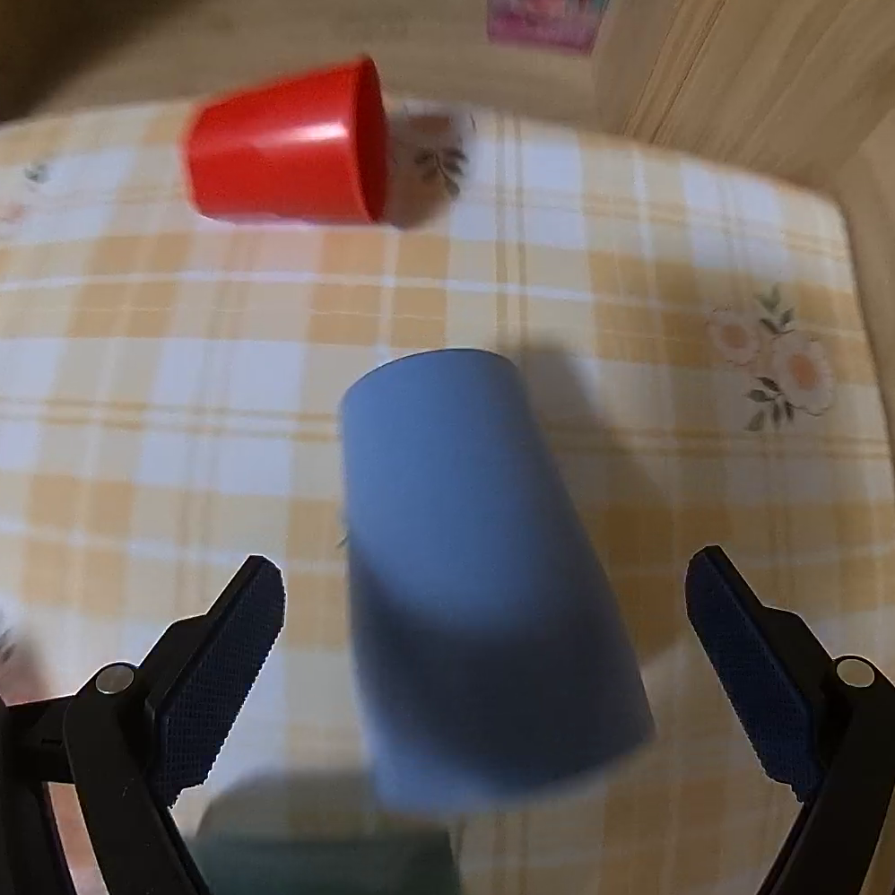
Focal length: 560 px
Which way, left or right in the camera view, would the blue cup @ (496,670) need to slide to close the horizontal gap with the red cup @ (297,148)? Left
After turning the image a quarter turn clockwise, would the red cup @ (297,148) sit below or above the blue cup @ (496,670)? Above
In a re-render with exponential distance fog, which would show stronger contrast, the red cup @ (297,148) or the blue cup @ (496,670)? The blue cup
